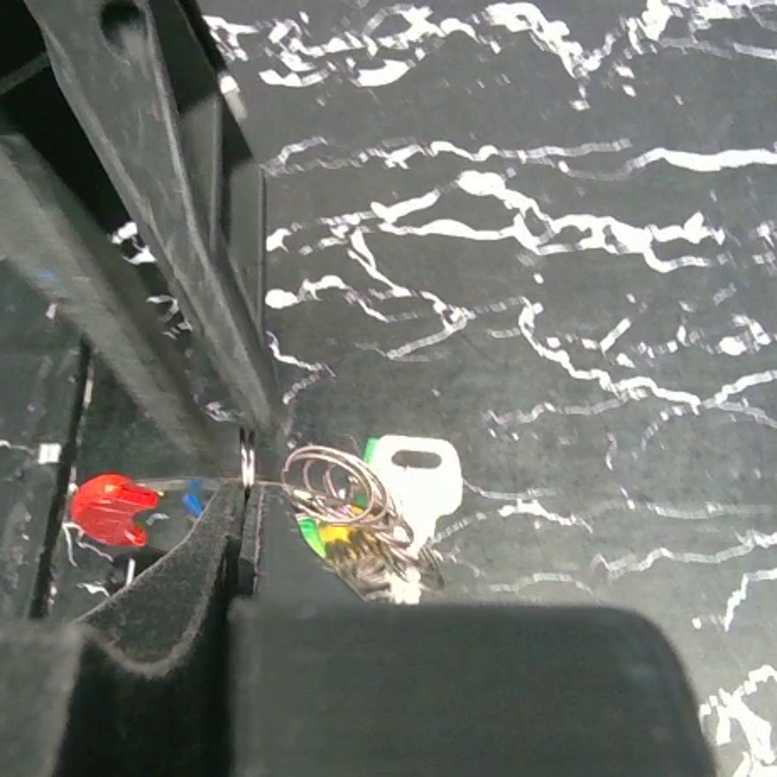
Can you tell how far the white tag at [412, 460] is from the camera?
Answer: Around 30.6 cm
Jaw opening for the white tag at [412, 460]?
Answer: Around 3.1 cm
